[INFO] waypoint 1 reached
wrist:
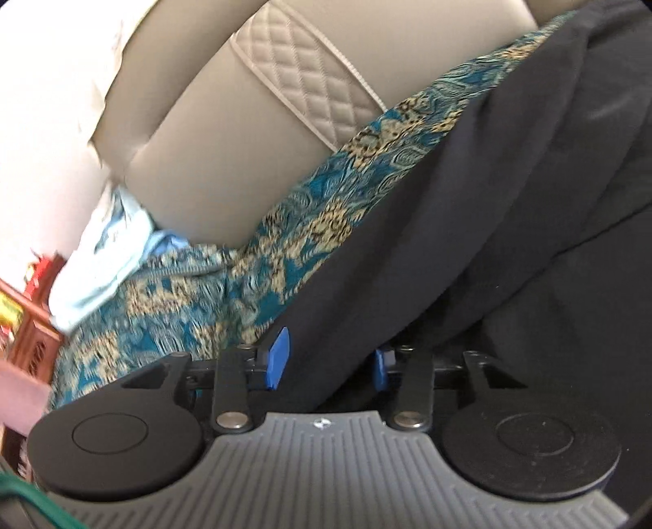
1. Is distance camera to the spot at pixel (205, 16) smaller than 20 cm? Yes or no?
no
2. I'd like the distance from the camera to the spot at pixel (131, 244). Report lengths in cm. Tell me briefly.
Approximately 45.3 cm.
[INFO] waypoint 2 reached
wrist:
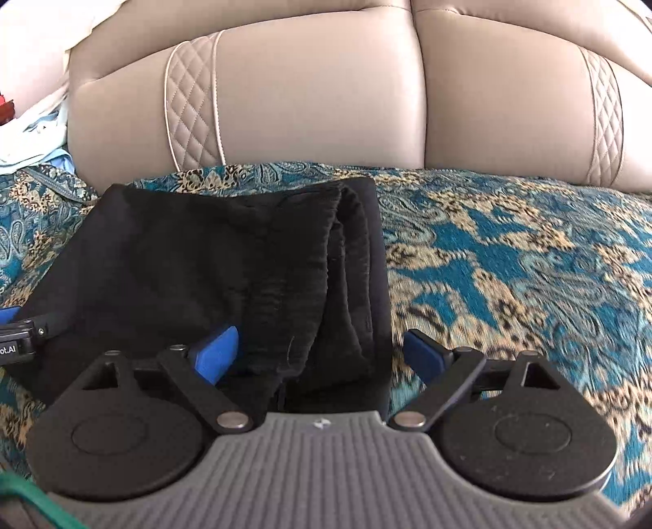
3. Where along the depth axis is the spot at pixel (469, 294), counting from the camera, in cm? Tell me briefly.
Depth: 18.4 cm.
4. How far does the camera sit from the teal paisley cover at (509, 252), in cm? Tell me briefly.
20.9 cm, roughly.
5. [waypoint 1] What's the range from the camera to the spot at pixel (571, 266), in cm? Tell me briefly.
11.0 cm, roughly.
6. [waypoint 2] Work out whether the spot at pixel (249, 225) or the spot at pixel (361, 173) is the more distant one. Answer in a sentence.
The spot at pixel (361, 173) is farther.
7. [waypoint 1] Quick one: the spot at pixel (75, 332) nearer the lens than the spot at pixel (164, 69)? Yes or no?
no
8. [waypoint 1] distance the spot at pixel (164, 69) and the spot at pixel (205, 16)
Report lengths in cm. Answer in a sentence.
The distance is about 10.4 cm.
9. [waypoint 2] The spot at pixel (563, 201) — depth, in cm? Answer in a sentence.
The camera is 27.2 cm from the spot at pixel (563, 201).
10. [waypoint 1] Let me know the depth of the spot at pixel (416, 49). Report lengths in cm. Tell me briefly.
Somewhere near 29.6 cm.
